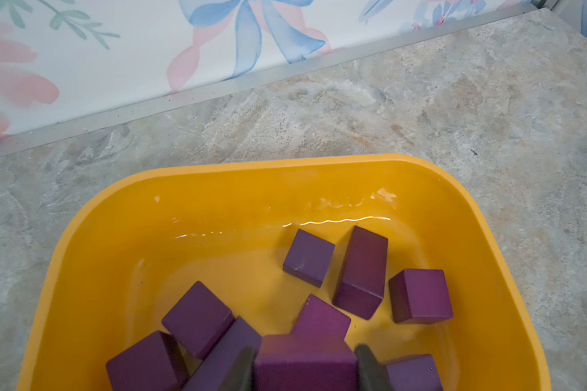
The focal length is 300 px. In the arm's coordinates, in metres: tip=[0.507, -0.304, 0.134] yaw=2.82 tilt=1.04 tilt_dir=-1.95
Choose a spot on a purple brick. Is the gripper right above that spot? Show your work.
Purple brick: pixel (306, 373)
Spot straight below the gripper: (306, 355)
Offset right in the picture ≈ -0.001 m
Offset up in the picture ≈ -0.006 m
Picture right, in the arm's axes = (cos(yaw), sin(yaw)) = (cos(2.82), sin(2.82)) = (-0.949, 0.316)
Picture up, in the arm's axes = (-sin(yaw), cos(yaw)) = (-0.316, -0.949)
Move = offset right * picture right + offset up * picture up = -0.001 * (-0.949, 0.316) + (-0.006) * (-0.316, -0.949) = (0.003, 0.005) m
Target = tip + move = (0.507, -0.304) + (0.003, 0.005) = (0.510, -0.299) m
Distance to move = sqrt(0.003^2 + 0.005^2) = 0.006 m
Lined up (within 0.02 m)? 0.006 < 0.02, so yes
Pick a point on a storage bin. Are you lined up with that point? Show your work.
Storage bin: pixel (81, 267)
Spot straight below the gripper: (306, 355)
Offset right in the picture ≈ -0.116 m
Offset up in the picture ≈ 0.044 m
Picture right, in the arm's axes = (cos(yaw), sin(yaw)) = (cos(2.82), sin(2.82)) = (-0.949, 0.316)
Picture up, in the arm's axes = (-sin(yaw), cos(yaw)) = (-0.316, -0.949)
Move = offset right * picture right + offset up * picture up = -0.116 * (-0.949, 0.316) + 0.044 * (-0.316, -0.949) = (0.096, -0.078) m
Target = tip + move = (0.507, -0.304) + (0.096, -0.078) = (0.603, -0.382) m
Distance to move = sqrt(0.096^2 + (-0.078)^2) = 0.124 m
Lined up (within 0.02 m)? 0.124 >= 0.02, so no
